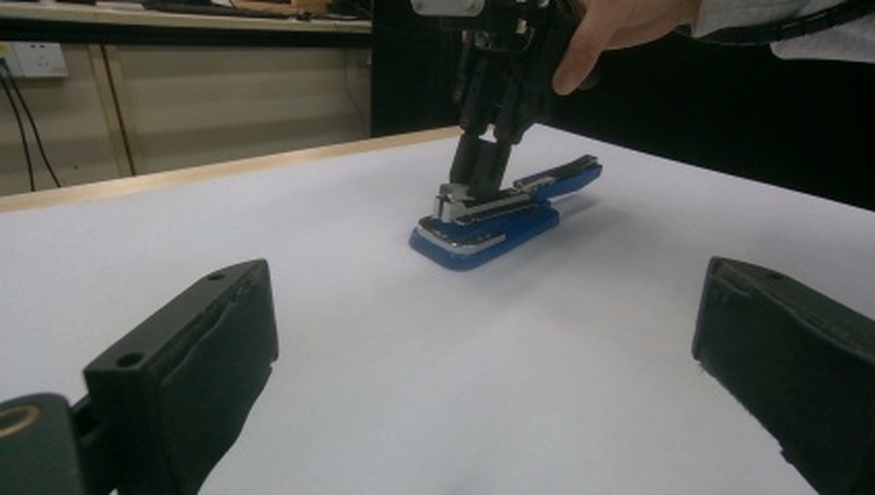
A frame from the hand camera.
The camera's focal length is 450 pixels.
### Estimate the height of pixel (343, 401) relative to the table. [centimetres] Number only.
0.0

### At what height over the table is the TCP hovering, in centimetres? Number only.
9.7

